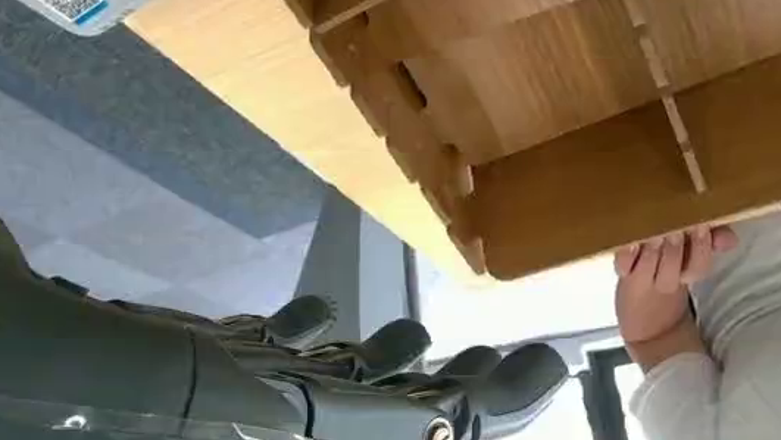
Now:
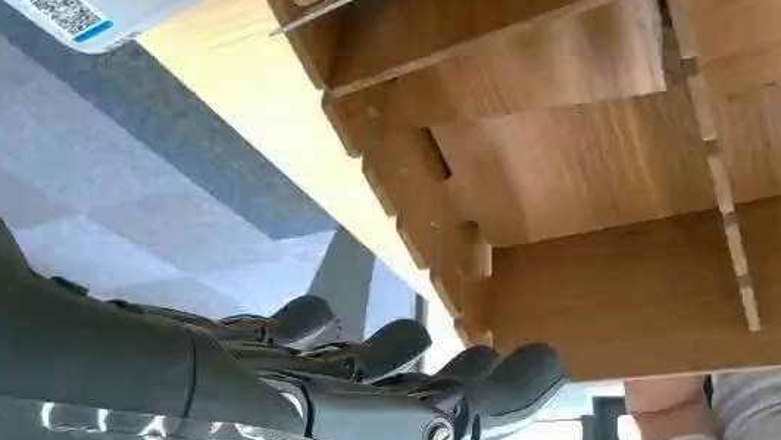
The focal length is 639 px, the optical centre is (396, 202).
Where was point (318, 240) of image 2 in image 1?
[301, 233]
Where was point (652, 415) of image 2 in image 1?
[645, 343]
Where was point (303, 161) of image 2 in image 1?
[289, 123]
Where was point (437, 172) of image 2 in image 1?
[415, 103]
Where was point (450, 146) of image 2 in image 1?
[423, 76]
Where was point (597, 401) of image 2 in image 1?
[592, 355]
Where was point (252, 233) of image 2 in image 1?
[234, 235]
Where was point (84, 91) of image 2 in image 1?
[50, 113]
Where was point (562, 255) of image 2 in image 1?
[533, 161]
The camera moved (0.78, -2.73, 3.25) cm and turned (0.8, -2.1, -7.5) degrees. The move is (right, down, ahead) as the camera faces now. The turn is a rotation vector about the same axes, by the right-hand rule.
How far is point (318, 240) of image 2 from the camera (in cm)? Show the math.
In image 1: (301, 233)
Lens distortion: small
With the camera's turn undone = (301, 233) rotated by (-0.8, 2.1, 7.5) degrees = (321, 231)
Parallax in y = 231 - 240 = -9 px, too small to triangulate
Depth ~ 215.0 cm
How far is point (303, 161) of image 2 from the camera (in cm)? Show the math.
In image 1: (289, 123)
Lens distortion: small
With the camera's turn undone = (289, 123) rotated by (-0.8, 2.1, 7.5) degrees = (324, 121)
Parallax in y = 121 - 161 = -40 px
Pixels from centre = 121 - 202 = -81 px
Depth = (focal length * move down - pixels from centre * move ahead) / parallax = (639 * (-2.73) - (-81) * 3.25) / (-40) = (-1744.47 - (-263.25)) / (-40) = -1481.22 / (-40) = 37.0 cm
